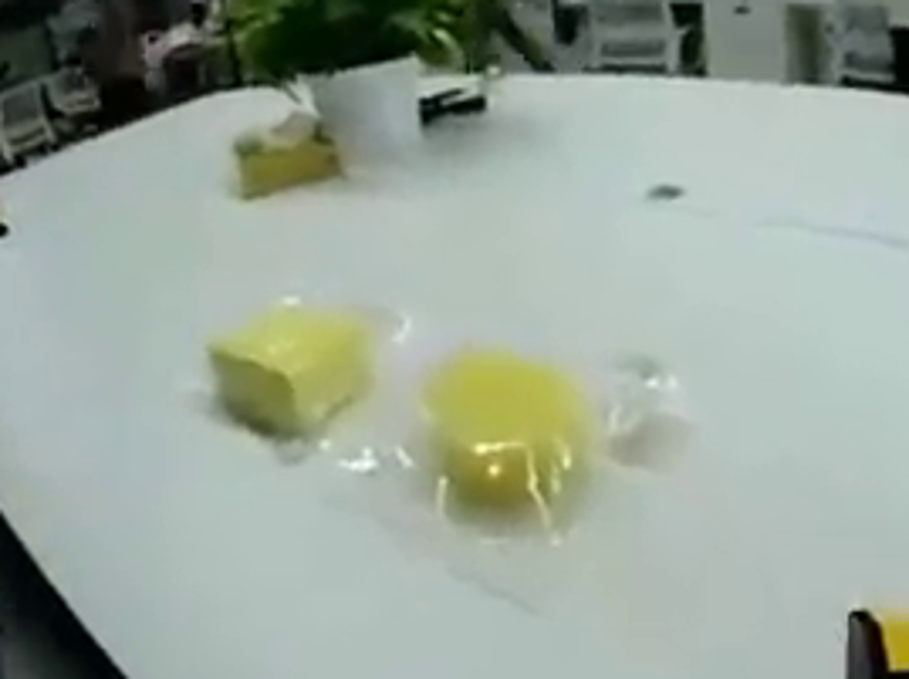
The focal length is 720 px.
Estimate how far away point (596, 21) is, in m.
3.402
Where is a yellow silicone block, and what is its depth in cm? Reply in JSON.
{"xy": [292, 366], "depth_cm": 40.3}
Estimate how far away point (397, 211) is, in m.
0.731
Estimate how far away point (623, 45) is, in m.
3.315
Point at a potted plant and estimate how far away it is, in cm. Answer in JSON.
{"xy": [359, 11], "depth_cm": 83.3}
